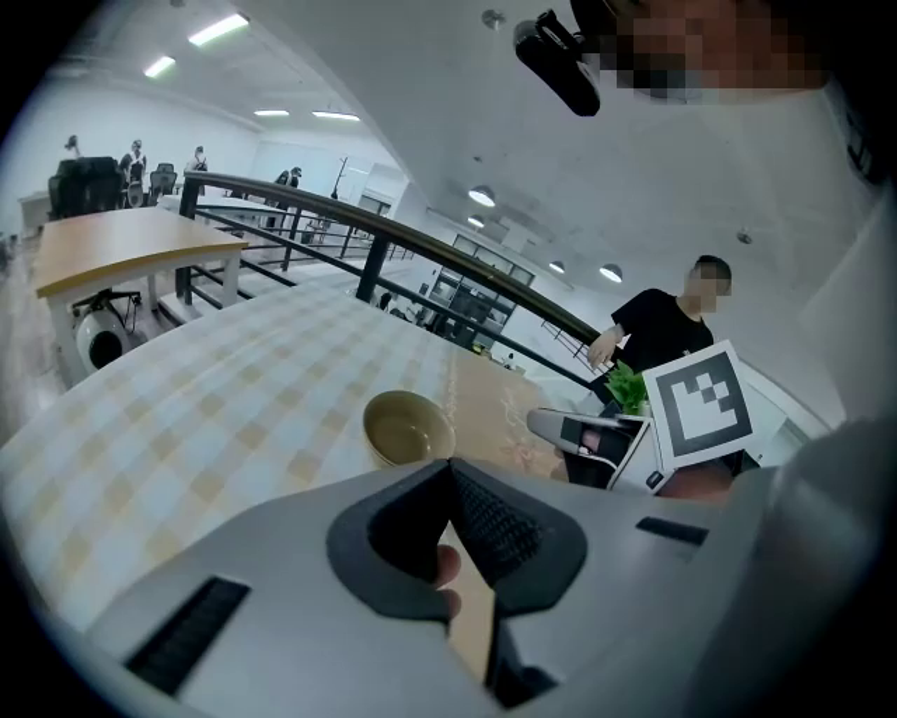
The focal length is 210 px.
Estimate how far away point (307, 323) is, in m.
0.442
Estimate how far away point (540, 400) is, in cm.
72.2
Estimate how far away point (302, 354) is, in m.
0.353
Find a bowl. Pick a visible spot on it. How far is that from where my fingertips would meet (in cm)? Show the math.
Where the fingertips would meet: at (461, 450), depth ≈ 11.0 cm
Bowl: at (408, 428), depth ≈ 29.2 cm
Forward = object depth − fingertip depth = 29.2 − 11.0 = 18.2 cm
Right of the fingertips ≈ -6.3 cm
Down from the fingertips ≈ 5.5 cm
Total distance = √(forward² + right² + down²) = √(18.2² + (-6.3)² + 5.5²) = 20.0 cm
